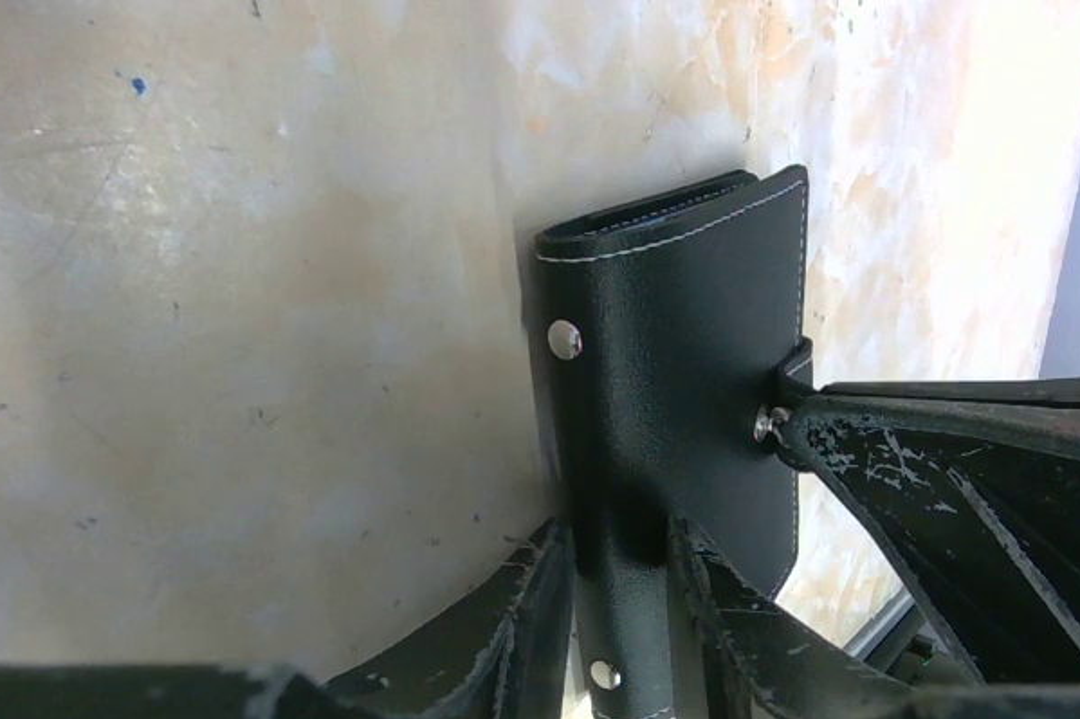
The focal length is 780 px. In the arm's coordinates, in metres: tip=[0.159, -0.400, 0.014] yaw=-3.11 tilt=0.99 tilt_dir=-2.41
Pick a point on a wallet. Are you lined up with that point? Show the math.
Wallet: pixel (669, 274)
Going straight down, the gripper lands at: (611, 533)
Error right in the image ≈ 0.006 m
Error up in the image ≈ 0.049 m
Image right, in the arm's axes = (cos(yaw), sin(yaw)) = (cos(-3.11), sin(-3.11)) = (-1.000, -0.032)
Image up, in the arm's axes = (-sin(yaw), cos(yaw)) = (0.032, -1.000)
Move = error right × image right + error up × image up = 0.006 × (-1.000, -0.032) + 0.049 × (0.032, -1.000) = (-0.004, -0.049) m
New position = tip + move = (0.159, -0.400) + (-0.004, -0.049) = (0.155, -0.449) m
Distance to move = √((-0.004)² + (-0.049)²) = 0.049 m
Lined up (within 0.02 m)? 0.049 ≥ 0.02, so no
